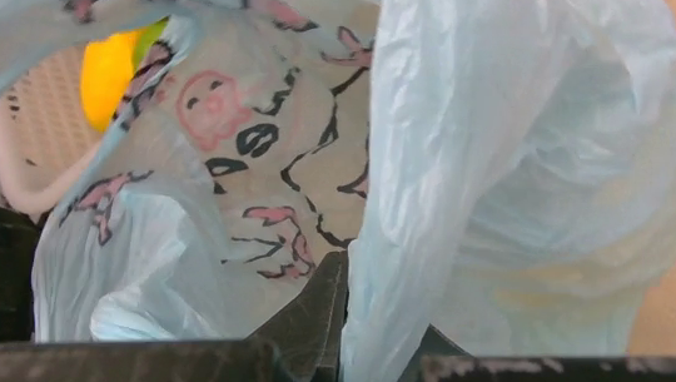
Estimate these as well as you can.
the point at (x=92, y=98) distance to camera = 16.9 inches
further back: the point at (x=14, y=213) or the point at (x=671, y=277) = The point at (x=14, y=213)
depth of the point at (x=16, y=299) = 13.3 inches
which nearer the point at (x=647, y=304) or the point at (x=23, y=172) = The point at (x=647, y=304)
